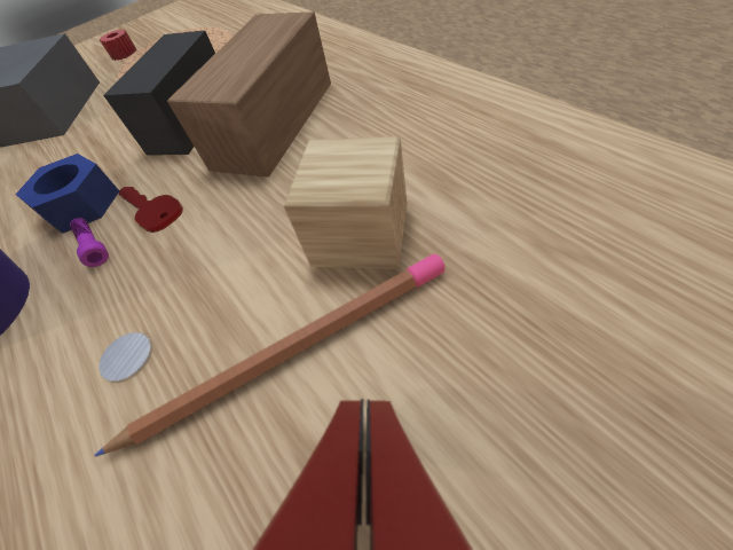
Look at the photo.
Identify the one closer to the camera: the bolt at pixel (87, 244) or the pencil at pixel (274, 354). -> the pencil
Identify the one closer to the camera: the block at pixel (349, 203) or the key at pixel (152, 210). -> the block
Identify the one closer to the camera: the nut at pixel (72, 198) or the coin at pixel (125, 358). -> the coin
Identify the one closer to the camera: the spot at pixel (720, 56) or the spot at pixel (462, 250). -> the spot at pixel (462, 250)
Identify the one closer to the camera: the spot at pixel (643, 336) or the spot at pixel (338, 30). -> the spot at pixel (643, 336)
Identify the one closer to the camera: the spot at pixel (490, 383) or the spot at pixel (649, 21). -> the spot at pixel (490, 383)
